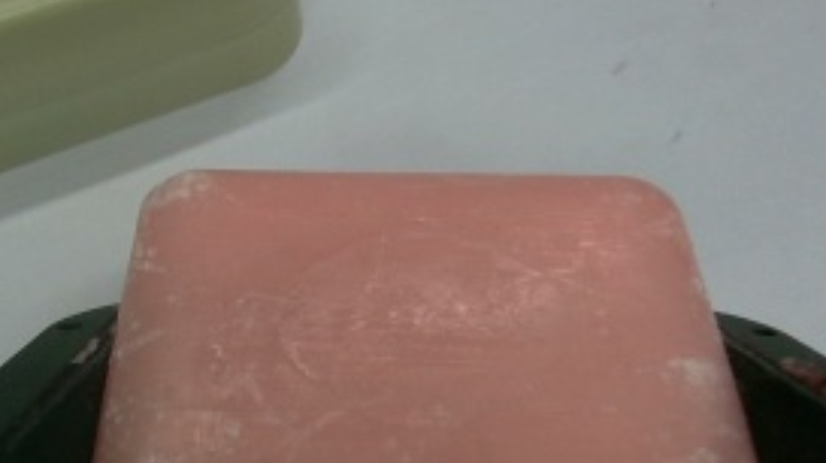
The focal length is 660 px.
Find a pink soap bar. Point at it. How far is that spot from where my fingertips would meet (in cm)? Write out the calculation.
Where the fingertips would meet: pixel (395, 346), depth ≈ 11.4 cm
Pink soap bar: pixel (422, 385), depth ≈ 7.2 cm
Forward = object depth - fingertip depth = 7.2 - 11.4 = -4.2 cm
Right of the fingertips ≈ -0.1 cm
Down from the fingertips ≈ 0.2 cm
Total distance = √(forward² + right² + down²) = √((-4.2)² + (-0.1)² + 0.2²) = 4.2 cm
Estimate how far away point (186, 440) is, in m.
0.07
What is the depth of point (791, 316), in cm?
12.7
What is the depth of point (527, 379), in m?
0.07
